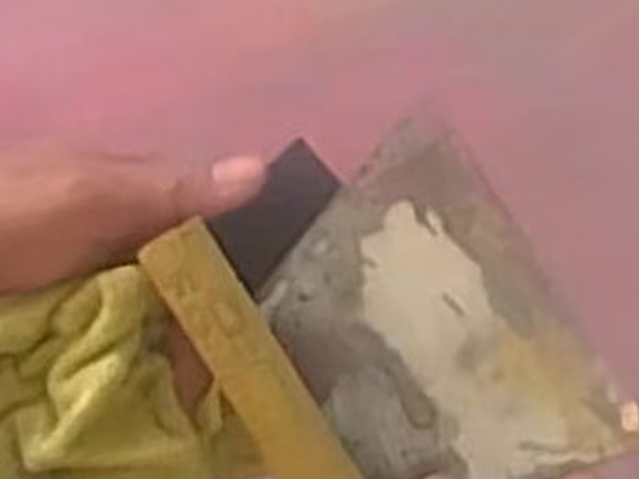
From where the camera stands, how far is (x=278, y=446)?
0.450m

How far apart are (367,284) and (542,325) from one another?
0.061 m

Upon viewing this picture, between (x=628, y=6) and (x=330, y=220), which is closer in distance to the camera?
(x=330, y=220)

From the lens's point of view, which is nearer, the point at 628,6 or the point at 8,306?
the point at 8,306

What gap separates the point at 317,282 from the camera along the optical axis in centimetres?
48.5

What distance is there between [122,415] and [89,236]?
0.060m

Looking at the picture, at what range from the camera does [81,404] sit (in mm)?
471

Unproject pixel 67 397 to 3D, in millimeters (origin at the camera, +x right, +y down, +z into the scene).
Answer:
(-83, 52, 480)

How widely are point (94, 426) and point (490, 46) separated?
1.151m

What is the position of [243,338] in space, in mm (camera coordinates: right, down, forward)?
(-23, 31, 446)

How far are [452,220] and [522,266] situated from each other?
0.093 ft

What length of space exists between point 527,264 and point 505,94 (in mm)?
1092

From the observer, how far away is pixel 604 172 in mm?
1523

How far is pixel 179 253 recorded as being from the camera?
0.445 m

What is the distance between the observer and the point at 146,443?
18.72 inches

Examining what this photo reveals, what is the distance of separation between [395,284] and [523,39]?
1114 millimetres

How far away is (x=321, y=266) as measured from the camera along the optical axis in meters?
0.485

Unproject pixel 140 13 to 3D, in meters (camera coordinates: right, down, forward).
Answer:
(-0.195, -0.247, 1.617)

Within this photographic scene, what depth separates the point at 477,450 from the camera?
48.1 centimetres

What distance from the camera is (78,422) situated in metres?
0.471
